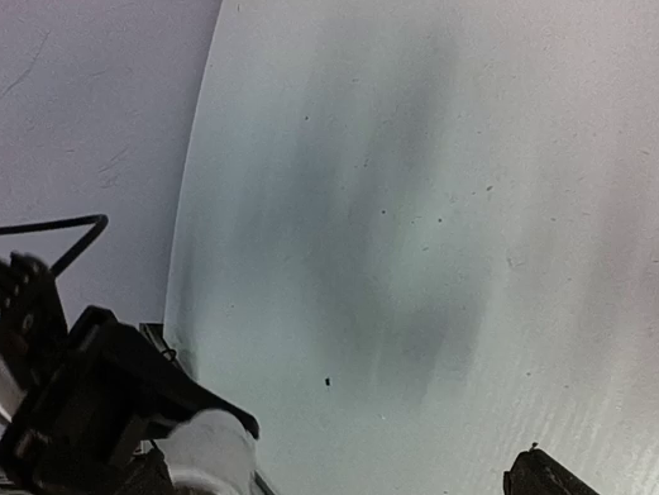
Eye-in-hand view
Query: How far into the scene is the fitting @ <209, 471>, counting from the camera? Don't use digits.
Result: Fourteen centimetres.
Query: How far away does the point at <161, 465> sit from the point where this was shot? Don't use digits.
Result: Nine centimetres.
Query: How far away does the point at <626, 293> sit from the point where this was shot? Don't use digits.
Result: Fifteen centimetres.
